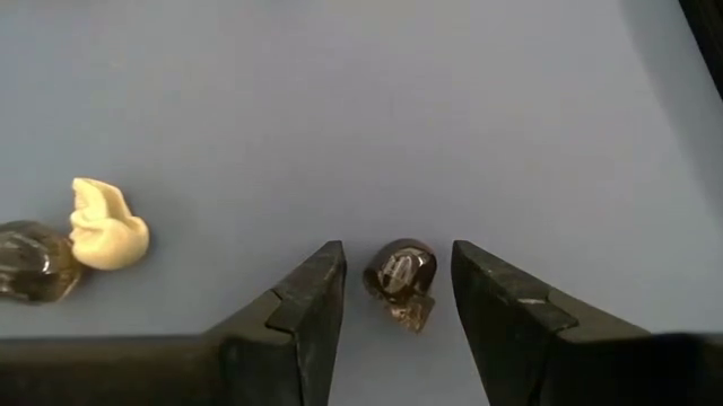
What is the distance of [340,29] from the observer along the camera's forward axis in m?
0.11

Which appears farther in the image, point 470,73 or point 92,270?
point 470,73

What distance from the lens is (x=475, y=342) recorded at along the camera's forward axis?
8.9cm

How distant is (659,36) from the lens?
13.1cm

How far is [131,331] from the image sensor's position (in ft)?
0.32

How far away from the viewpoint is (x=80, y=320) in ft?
0.31

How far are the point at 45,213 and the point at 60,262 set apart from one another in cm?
2.0

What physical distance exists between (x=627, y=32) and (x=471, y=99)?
6.7cm

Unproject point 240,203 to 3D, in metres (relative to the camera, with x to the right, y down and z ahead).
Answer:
(-0.033, 0.000, 0.104)

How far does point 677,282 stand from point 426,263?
95 mm

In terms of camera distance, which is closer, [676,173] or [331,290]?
[331,290]

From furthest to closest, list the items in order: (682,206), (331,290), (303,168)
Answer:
(682,206)
(303,168)
(331,290)

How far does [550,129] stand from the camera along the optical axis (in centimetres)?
12.2

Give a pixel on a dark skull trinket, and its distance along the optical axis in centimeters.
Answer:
[401,280], 10.0 centimeters

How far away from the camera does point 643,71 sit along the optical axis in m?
0.13

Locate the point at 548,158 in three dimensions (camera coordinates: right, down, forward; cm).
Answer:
(6.3, -1.5, 12.1)

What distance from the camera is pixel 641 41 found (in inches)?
5.11

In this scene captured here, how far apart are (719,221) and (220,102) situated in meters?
0.17

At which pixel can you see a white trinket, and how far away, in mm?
(105,227), 87 mm
